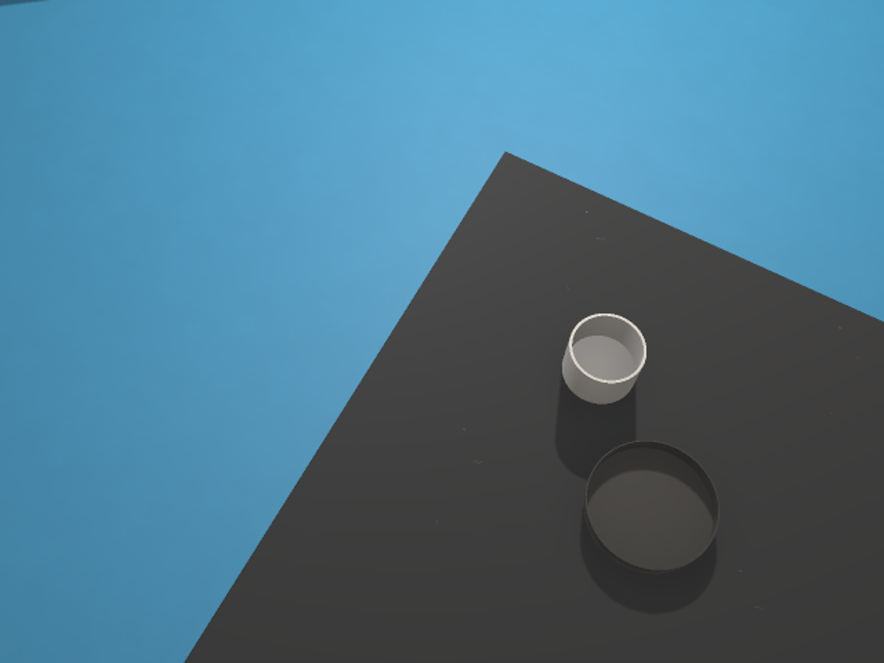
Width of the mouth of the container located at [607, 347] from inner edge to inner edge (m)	0.073 meters
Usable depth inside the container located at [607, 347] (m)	0.045 meters
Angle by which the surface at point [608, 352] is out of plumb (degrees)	90 degrees
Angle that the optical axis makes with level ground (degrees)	63 degrees
